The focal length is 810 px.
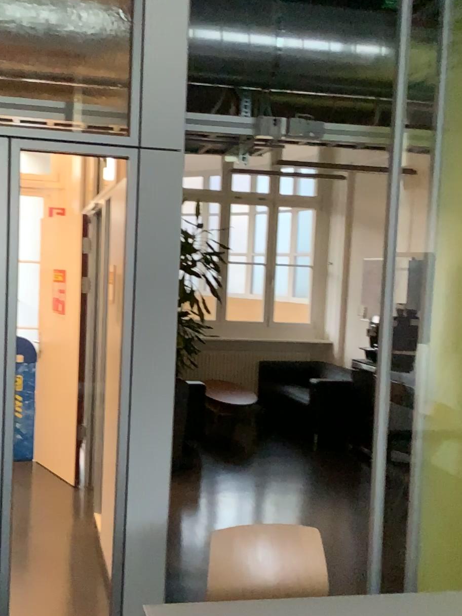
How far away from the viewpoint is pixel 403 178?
3.40m

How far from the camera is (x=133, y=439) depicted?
10.3 feet

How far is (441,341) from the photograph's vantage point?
3509 mm

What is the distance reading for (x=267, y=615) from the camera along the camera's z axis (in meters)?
2.22

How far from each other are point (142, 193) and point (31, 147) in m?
0.44

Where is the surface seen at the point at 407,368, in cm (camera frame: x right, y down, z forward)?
(75, 26, 347)

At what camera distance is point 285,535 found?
2778 mm

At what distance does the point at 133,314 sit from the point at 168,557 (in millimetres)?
1491

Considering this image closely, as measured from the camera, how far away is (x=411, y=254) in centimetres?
344

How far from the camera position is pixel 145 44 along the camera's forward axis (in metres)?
3.05

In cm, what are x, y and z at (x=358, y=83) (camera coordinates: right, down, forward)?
(57, -102, 371)

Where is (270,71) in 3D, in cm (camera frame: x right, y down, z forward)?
(18, -105, 362)

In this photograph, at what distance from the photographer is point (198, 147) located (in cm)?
439

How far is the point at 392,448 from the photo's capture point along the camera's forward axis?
343 centimetres
